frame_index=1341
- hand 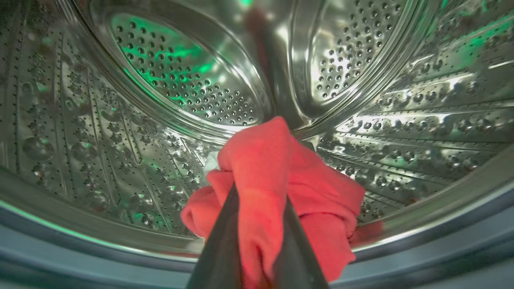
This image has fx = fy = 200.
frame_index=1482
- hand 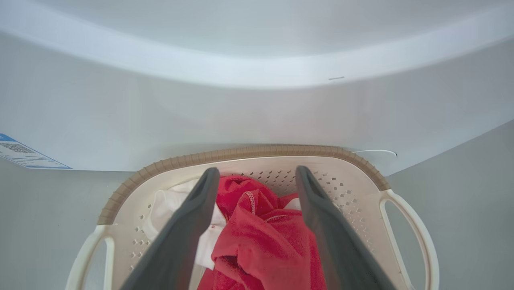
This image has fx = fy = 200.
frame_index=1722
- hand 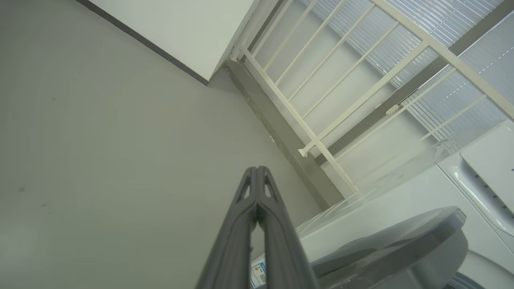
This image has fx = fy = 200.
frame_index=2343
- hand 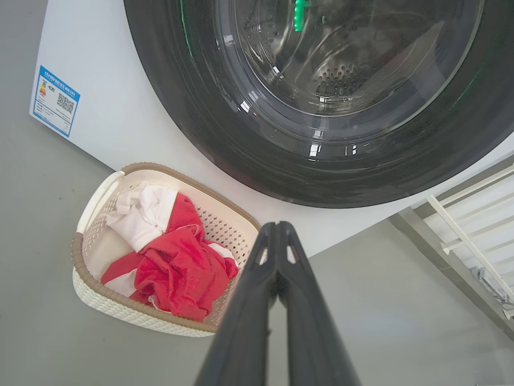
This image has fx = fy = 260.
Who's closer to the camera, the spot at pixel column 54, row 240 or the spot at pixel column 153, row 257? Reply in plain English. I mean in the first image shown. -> In the comparison between the spot at pixel column 54, row 240 and the spot at pixel column 153, row 257, the closer to the camera is the spot at pixel column 54, row 240.
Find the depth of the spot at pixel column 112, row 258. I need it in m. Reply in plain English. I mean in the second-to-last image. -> The distance from the camera to the spot at pixel column 112, row 258 is 0.539 m.
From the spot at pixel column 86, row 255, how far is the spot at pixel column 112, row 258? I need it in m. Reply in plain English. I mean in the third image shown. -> The distance of the spot at pixel column 86, row 255 from the spot at pixel column 112, row 258 is about 0.067 m.
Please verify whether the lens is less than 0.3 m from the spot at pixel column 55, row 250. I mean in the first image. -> Yep.
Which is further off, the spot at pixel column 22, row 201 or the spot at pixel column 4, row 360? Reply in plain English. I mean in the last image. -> Between the spot at pixel column 22, row 201 and the spot at pixel column 4, row 360, the object deeper in the scene is the spot at pixel column 22, row 201.
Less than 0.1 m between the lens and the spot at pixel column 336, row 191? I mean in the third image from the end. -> Nope.
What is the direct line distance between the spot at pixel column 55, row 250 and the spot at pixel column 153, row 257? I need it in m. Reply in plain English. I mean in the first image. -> The segment joining the spot at pixel column 55, row 250 and the spot at pixel column 153, row 257 has a length of 0.067 m.
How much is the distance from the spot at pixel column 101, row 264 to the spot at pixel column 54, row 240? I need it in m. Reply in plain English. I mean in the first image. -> The distance from the spot at pixel column 101, row 264 to the spot at pixel column 54, row 240 is 0.036 m.
